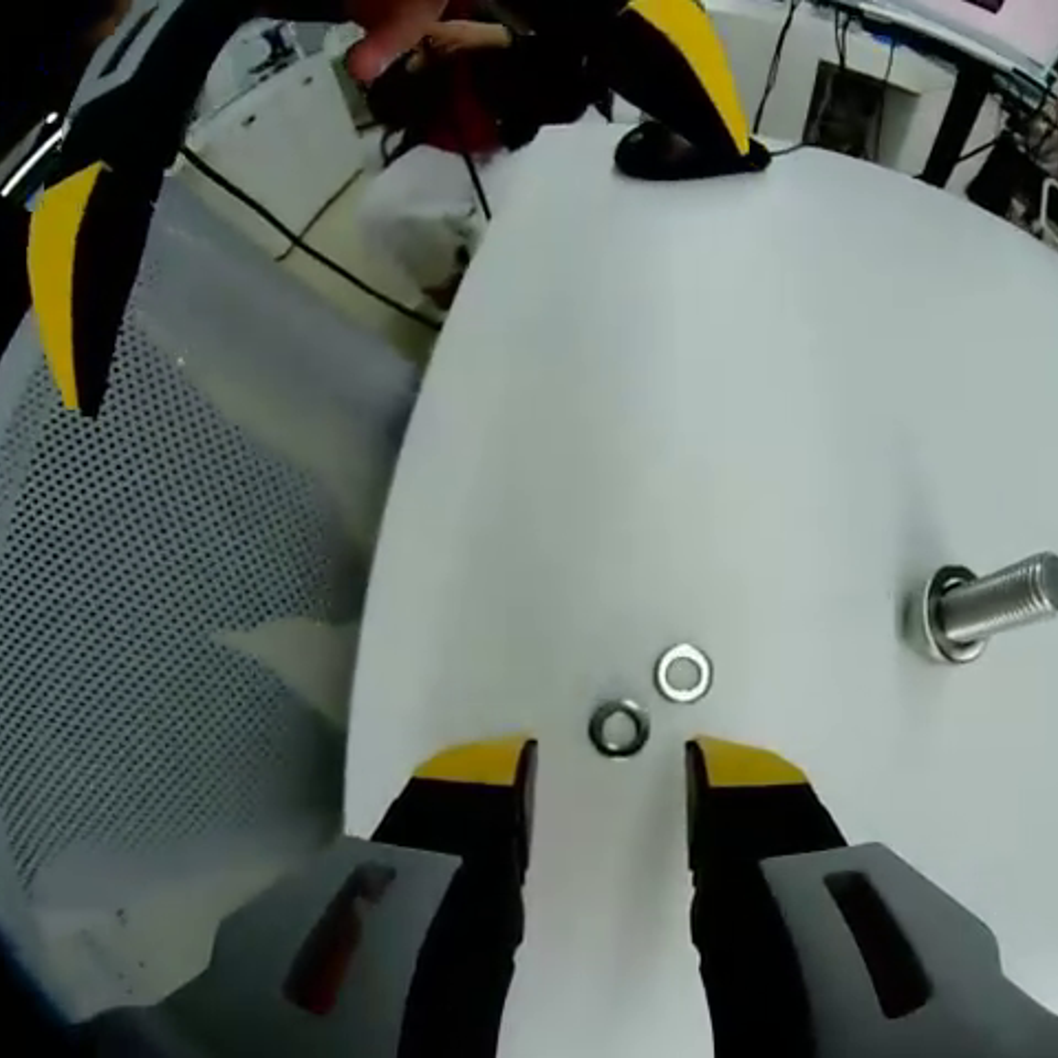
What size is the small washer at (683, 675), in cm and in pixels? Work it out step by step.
Physical size ~ 1.8 cm
Edge pixels: (683, 644), (683, 702)
Apparent size = 702 - 644 = 58 px
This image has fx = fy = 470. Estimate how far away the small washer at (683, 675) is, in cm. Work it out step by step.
Depth = focal length * physical size / apparent size = 470 * 1.8 / 58 = 14.6 cm
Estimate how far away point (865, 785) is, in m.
0.12
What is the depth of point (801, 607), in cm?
14.4
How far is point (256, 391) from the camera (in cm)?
12.8
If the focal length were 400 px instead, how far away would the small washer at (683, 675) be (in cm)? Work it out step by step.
Depth = focal length * physical size / apparent size = 400 * 1.8 / 58 = 12.4 cm
